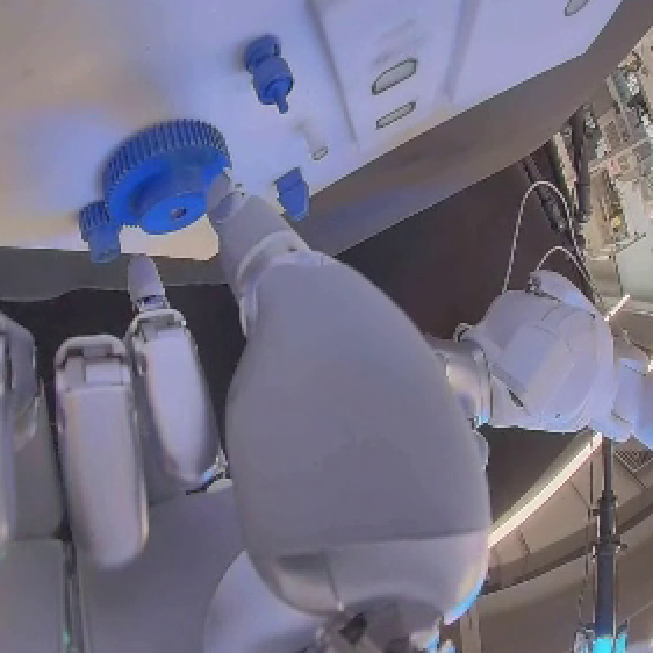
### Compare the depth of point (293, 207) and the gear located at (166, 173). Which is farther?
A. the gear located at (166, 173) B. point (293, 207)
B. point (293, 207)

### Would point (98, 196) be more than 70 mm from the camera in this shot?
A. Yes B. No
A. Yes

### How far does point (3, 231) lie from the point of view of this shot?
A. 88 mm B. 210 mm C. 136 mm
A. 88 mm

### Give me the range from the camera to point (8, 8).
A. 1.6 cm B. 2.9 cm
B. 2.9 cm

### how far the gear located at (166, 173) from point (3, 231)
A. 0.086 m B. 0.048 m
A. 0.086 m

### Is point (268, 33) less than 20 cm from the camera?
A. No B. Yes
B. Yes

